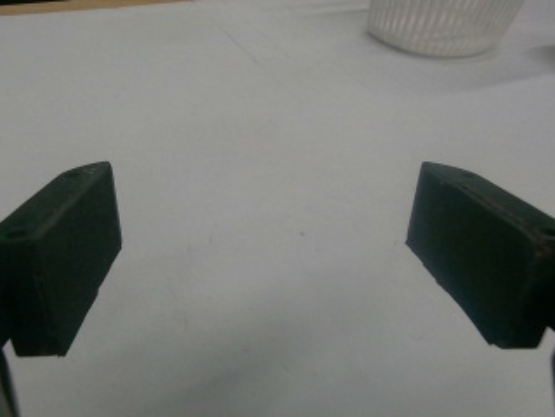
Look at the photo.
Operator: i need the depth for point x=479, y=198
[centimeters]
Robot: About 8.4 cm from the camera.
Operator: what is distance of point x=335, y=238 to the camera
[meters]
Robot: Point x=335, y=238 sits about 0.176 m away.
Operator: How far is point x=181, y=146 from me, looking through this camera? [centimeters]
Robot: Approximately 21.1 cm.
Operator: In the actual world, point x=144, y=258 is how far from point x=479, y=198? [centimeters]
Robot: It's about 12.3 cm.
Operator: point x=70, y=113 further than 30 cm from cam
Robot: no
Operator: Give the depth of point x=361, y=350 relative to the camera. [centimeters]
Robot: Depth: 13.9 cm.
